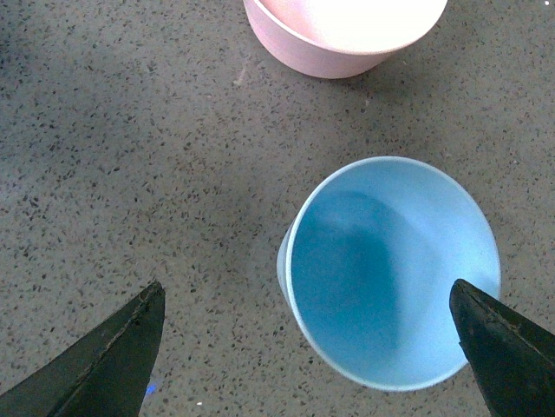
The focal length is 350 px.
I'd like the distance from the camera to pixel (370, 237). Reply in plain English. Somewhere near 7.4 inches.
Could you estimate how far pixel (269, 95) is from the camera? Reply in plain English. Around 8.1 inches.
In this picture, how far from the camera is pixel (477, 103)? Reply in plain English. It's 9.4 inches away.
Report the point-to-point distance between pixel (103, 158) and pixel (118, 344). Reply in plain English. approx 5.2 inches
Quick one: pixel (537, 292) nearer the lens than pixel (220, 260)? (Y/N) N
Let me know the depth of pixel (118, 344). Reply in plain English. Depth: 2.9 inches.
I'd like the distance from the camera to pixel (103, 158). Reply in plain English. Somewhere near 7.1 inches.
